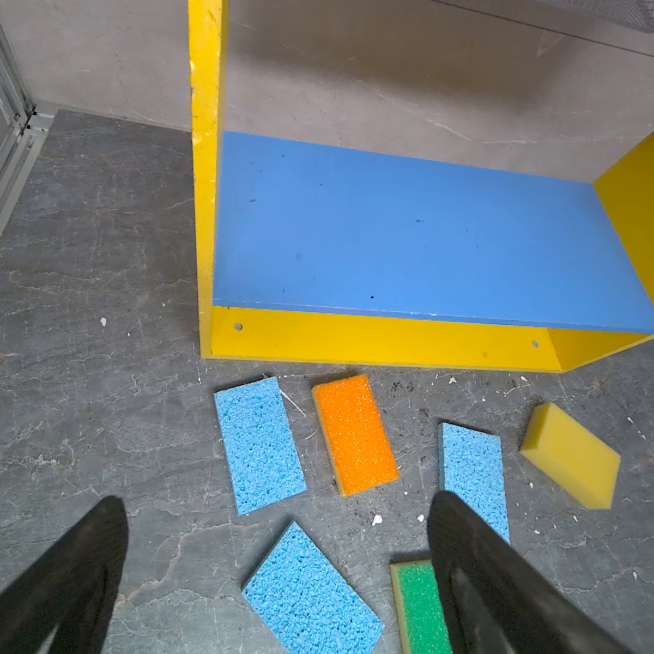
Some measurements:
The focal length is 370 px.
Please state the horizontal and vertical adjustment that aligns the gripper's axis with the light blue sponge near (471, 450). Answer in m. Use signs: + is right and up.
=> [+0.235, -0.248]
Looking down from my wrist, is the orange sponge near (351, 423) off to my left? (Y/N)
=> N.
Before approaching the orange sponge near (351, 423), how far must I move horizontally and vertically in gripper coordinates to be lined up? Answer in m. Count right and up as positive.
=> [+0.087, -0.208]
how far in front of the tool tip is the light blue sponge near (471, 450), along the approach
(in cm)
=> 25.6
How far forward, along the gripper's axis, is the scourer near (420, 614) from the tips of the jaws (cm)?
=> 12.9
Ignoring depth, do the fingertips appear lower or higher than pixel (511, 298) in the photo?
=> Lower.
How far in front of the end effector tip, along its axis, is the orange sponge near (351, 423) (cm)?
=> 25.8
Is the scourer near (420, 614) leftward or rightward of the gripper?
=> right
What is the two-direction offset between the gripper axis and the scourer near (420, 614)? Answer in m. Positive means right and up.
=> [+0.139, -0.314]
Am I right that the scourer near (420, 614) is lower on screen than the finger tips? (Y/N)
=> Y.
